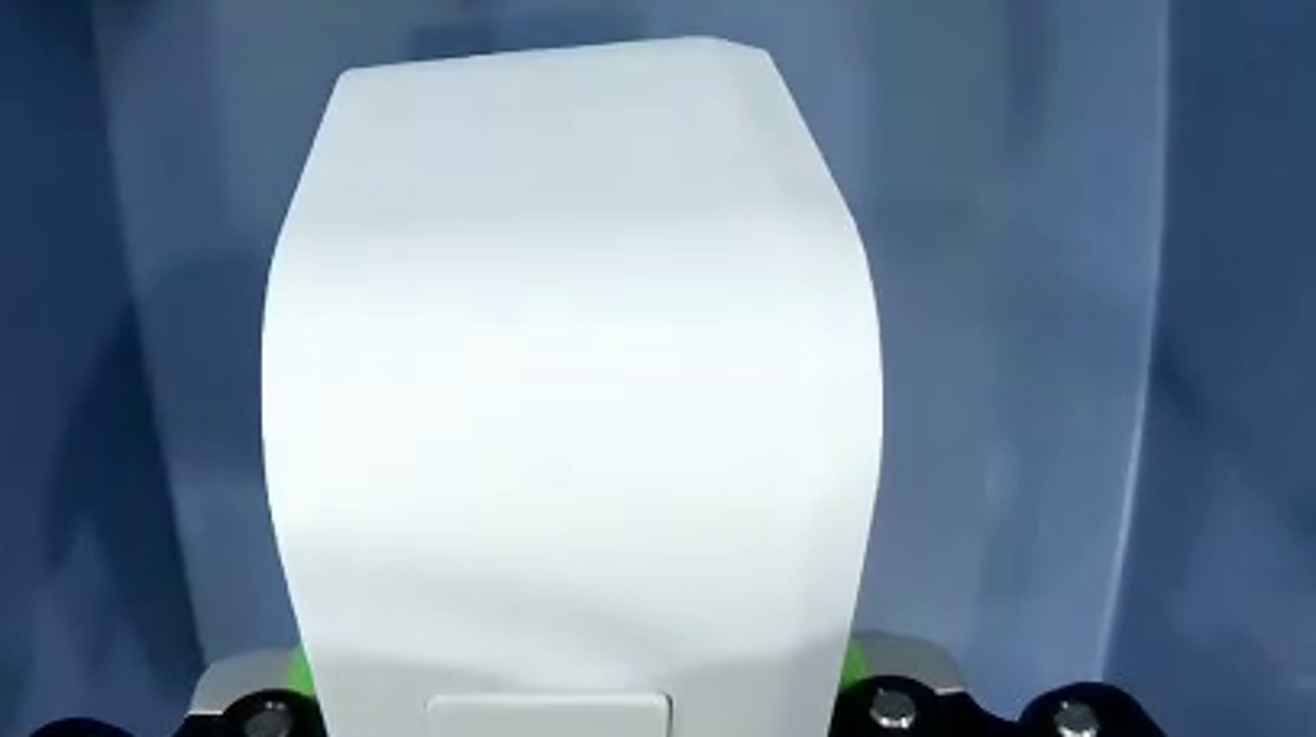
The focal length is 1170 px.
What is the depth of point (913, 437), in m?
0.201
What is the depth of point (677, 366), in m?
0.082
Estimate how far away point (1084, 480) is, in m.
0.203
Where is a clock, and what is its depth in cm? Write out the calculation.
Position in the image: (567, 428)
Endpoints: (277, 541), (876, 486)
Size in the image = √((876 − 277)² + (541 − 486)²) = 602 px
Physical size ≈ 4.6 cm
Distance from the camera = focal length × physical size ÷ size in the image = 1170 × 4.6 ÷ 602 = 8.9 cm
